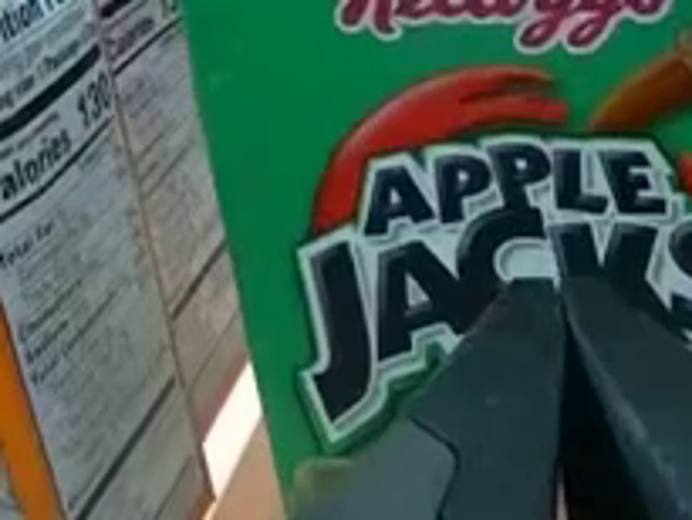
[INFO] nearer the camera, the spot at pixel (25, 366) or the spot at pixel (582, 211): the spot at pixel (582, 211)
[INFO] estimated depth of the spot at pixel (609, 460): 8.1cm
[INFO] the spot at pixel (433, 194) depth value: 12.2cm
